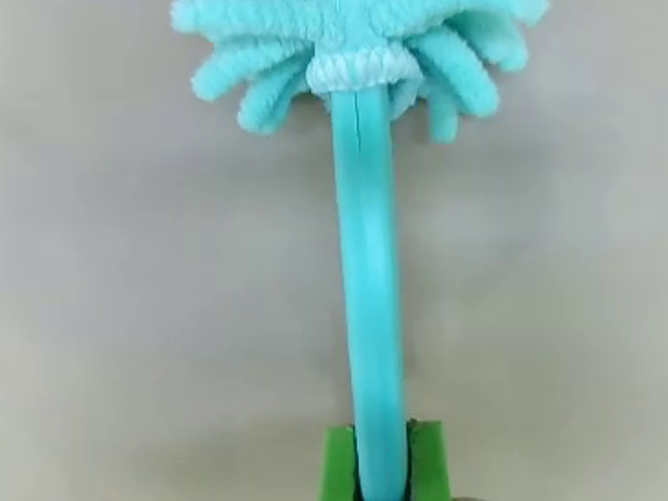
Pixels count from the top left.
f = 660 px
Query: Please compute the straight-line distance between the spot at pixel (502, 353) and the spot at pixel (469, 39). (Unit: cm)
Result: 9.0
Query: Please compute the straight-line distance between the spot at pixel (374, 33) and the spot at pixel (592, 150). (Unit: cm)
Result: 8.5
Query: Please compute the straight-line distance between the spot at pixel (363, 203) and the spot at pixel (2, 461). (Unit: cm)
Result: 16.2
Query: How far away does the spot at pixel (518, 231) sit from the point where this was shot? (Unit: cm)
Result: 17.7
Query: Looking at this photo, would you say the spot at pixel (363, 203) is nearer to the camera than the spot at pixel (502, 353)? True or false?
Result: true
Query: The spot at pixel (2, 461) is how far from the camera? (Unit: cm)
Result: 19.9
